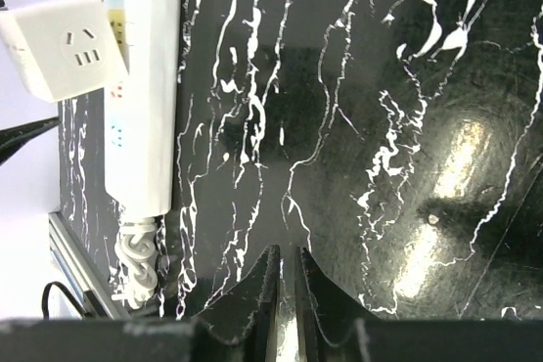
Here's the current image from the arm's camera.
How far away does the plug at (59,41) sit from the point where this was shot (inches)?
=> About 10.0 in.
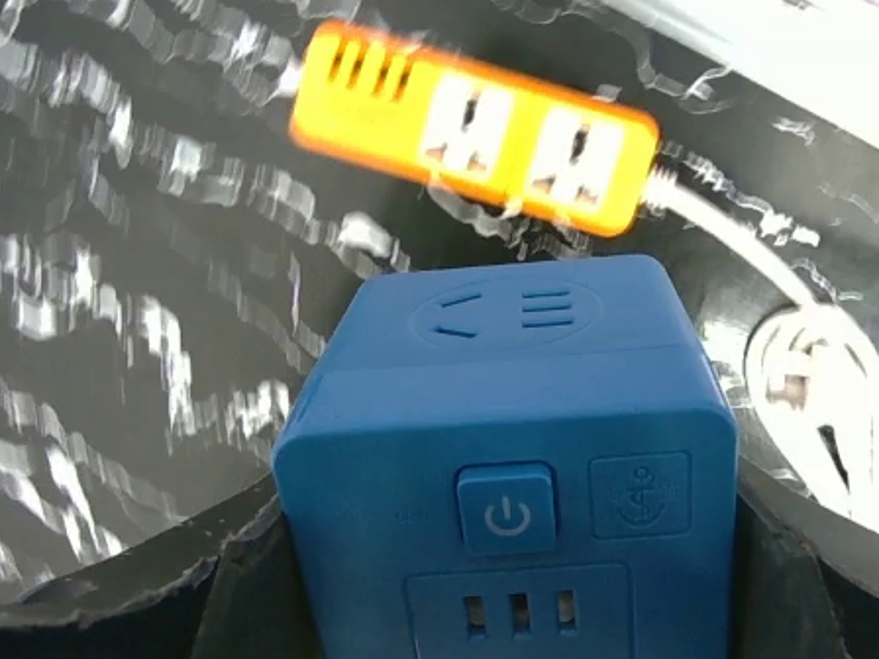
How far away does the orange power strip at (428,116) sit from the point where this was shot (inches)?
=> About 13.0 in.
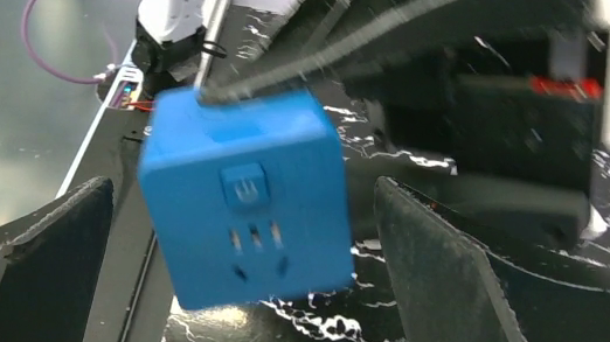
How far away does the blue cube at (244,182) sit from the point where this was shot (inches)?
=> About 5.1 in.
